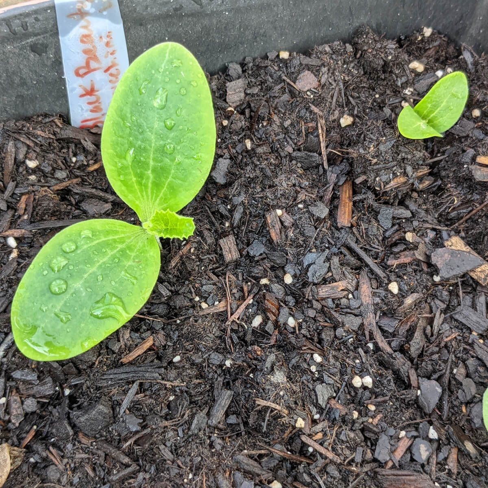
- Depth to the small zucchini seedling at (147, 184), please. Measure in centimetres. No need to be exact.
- Depth: 17 cm.
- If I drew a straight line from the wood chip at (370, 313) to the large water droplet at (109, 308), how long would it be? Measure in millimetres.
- Roughly 79 mm.
